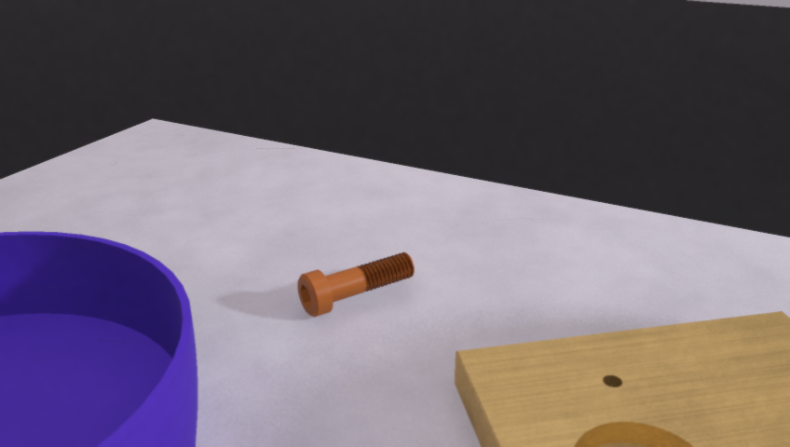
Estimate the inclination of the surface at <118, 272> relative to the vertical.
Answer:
2°
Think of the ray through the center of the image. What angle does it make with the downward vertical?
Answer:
64°
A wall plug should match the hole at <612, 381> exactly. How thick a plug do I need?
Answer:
0.5 centimetres
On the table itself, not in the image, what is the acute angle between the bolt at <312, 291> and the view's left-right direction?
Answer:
32°
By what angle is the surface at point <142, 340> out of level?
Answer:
1°
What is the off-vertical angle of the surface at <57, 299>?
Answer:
6°
